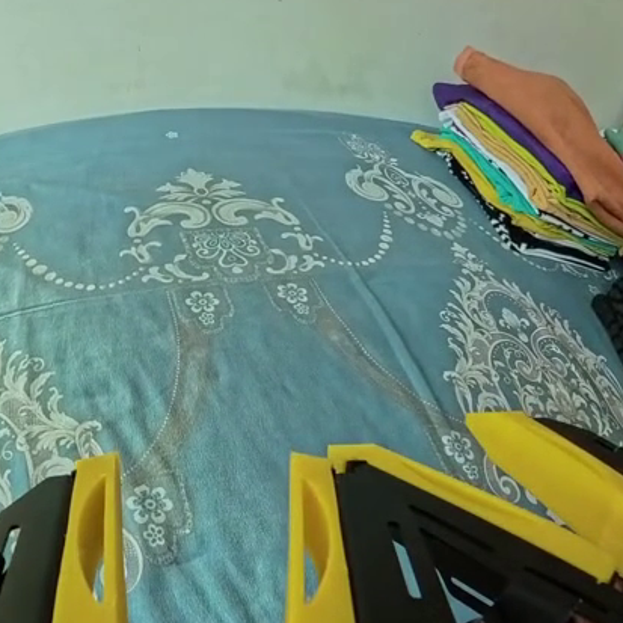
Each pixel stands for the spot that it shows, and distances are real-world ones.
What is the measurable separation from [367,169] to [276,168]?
0.693 ft

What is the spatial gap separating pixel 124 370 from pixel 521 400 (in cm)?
55.9

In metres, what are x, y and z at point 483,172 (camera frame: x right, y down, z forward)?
(0.403, -0.343, 0.990)

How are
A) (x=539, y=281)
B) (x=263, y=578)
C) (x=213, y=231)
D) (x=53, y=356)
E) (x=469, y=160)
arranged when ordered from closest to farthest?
(x=263, y=578), (x=53, y=356), (x=213, y=231), (x=539, y=281), (x=469, y=160)

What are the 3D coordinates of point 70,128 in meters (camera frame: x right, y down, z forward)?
(-0.517, -0.474, 0.891)

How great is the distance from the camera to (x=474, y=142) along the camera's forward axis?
100.5 cm

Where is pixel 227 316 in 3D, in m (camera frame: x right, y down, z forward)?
(-0.112, 0.004, 0.573)

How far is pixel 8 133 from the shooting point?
2.828 ft

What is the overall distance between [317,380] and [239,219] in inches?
13.29

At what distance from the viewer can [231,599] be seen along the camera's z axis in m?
0.321

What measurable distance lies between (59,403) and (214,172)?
0.555 meters

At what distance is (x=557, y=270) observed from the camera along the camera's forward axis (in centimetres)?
92.5

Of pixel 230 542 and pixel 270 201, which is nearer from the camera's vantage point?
pixel 230 542

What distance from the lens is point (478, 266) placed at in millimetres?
818

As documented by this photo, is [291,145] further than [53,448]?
Yes

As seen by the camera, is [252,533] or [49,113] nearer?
[252,533]

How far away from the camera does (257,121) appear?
1032mm

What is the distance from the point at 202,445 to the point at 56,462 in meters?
0.164

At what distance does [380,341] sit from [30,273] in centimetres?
52.0

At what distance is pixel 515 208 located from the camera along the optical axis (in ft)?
2.954

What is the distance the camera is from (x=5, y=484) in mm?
339

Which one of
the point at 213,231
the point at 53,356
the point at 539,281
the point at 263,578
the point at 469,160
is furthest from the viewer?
the point at 469,160

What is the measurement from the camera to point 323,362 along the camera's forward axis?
556 mm
